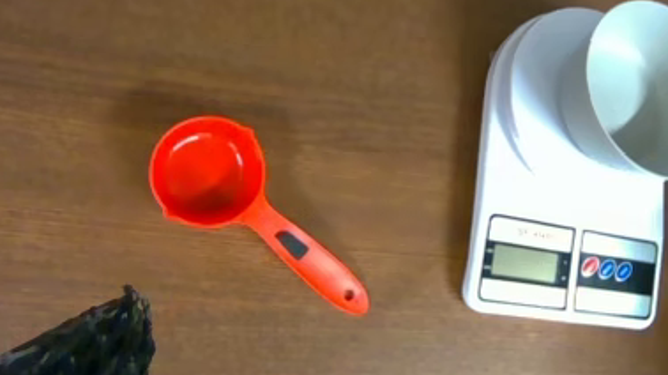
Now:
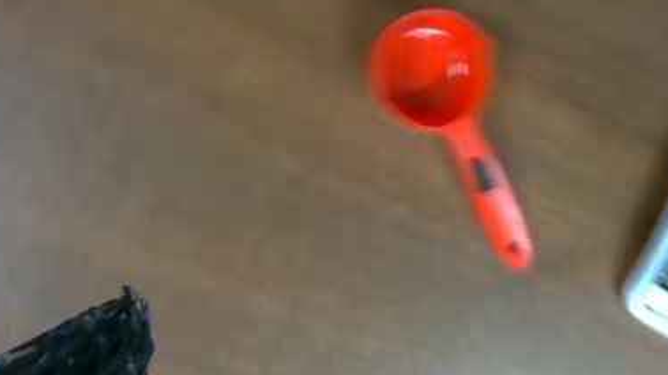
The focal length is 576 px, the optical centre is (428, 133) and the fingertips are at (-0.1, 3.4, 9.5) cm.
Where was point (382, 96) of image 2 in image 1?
[169, 211]
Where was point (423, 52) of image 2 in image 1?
[197, 157]
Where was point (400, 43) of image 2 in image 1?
[173, 156]
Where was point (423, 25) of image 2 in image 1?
[189, 135]
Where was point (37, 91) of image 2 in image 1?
out of view
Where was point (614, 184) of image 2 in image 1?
[420, 205]
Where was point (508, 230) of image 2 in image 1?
[336, 282]
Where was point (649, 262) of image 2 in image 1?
[474, 261]
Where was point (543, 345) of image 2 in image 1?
[410, 369]
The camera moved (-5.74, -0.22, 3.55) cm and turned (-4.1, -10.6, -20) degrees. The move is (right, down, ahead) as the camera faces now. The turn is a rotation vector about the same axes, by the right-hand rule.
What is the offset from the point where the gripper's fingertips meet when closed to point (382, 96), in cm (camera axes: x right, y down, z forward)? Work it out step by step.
Match in image 1: (169, 211)
Lens distortion: small
Corrected for the turn = (169, 211) rotated by (4.1, 10.6, 20) degrees = (284, 97)
Shift in x = 284 - 382 = -98 px
Pixels from centre = 284 - 428 = -144 px
Depth = (focal length · move right - pixels from centre · move ahead) / shift = (576 · (-5.74) - (-144) · 3.55) / (-98) = (-3306.24 - (-511.2)) / (-98) = -2795.04 / (-98) = 28.5 cm
Right of the camera = (x - centre x) · depth / focal length = (382 - 428) · 28.5 / 576 = -2.3 cm
Down from the camera = (y - centre y) · depth / focal length = (96 - 133) · 28.5 / 576 = -1.8 cm
Offset = (right, down, depth) - fingertips = (-2.3, -1.8, 28.5) - (-0.1, 3.4, 9.5) = (-2.2, -5.2, 19.0) cm
Would the fingertips close on that exact spot? no
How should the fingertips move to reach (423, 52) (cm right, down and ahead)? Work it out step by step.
Match in image 1: (197, 157)
Lens distortion: small
Corrected for the turn = (197, 157) rotated by (4.1, 10.6, 20) degrees = (323, 58)
Shift in x = 323 - 423 = -100 px
Pixels from centre = 323 - 428 = -105 px
Depth = (focal length · move right - pixels from centre · move ahead) / shift = (576 · (-5.74) - (-105) · 3.55) / (-100) = (-3306.24 - (-372.75)) / (-100) = -2933.49 / (-100) = 29.3 cm
Right of the camera = (x - centre x) · depth / focal length = (423 - 428) · 29.3 / 576 = -0.3 cm
Down from the camera = (y - centre y) · depth / focal length = (52 - 133) · 29.3 / 576 = -4.1 cm
Offset = (right, down, depth) - fingertips = (-0.3, -4.1, 29.3) - (-0.1, 3.4, 9.5) = (-0.2, -7.5, 19.8) cm
Would the fingertips close on that exact spot? no
